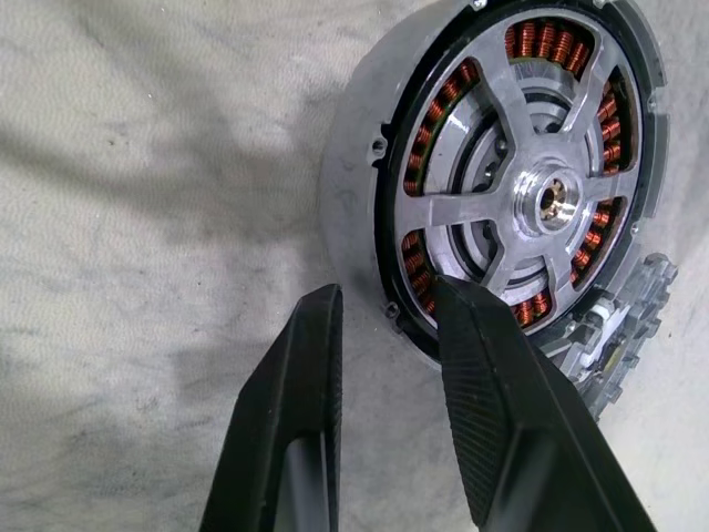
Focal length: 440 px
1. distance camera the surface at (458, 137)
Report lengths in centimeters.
~10.3 centimeters
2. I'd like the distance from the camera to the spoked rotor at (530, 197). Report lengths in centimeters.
~11.0 centimeters
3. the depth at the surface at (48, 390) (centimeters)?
~9.3 centimeters
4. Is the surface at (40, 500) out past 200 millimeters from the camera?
nope
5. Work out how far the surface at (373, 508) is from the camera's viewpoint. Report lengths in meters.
~0.149 meters
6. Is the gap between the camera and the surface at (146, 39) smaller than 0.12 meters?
yep
